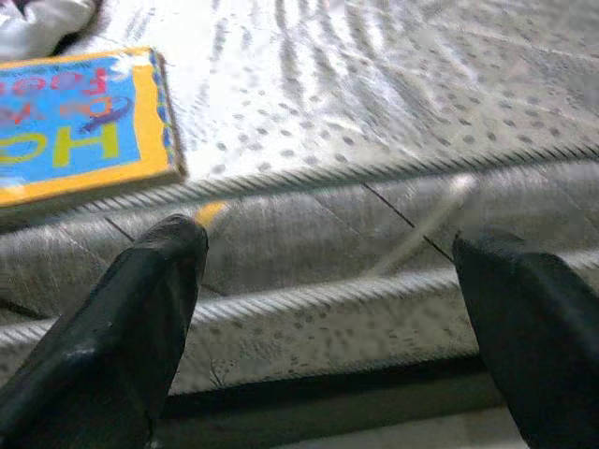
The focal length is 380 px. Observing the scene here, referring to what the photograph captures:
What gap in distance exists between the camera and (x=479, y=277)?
87 mm

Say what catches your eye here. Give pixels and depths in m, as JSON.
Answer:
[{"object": "book", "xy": [74, 131], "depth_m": 0.242}]

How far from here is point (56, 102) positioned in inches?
10.48

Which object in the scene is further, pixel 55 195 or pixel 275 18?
pixel 275 18

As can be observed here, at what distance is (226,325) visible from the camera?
0.242m

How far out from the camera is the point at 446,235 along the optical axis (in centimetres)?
22.7

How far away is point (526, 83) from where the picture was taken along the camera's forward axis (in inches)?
11.41

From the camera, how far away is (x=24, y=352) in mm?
233

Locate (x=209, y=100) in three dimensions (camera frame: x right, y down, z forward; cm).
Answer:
(-6.7, -8.9, 28.3)

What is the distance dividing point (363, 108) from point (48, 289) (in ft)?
0.745

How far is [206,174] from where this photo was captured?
22.6cm

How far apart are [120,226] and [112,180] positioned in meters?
0.026

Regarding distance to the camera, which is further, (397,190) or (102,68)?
(102,68)

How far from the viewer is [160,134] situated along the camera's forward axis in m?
0.242

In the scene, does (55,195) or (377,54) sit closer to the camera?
(55,195)

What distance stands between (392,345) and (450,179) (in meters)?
0.148

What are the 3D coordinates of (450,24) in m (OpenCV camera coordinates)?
(0.147, -0.191, 0.370)

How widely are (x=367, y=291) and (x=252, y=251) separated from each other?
0.077m
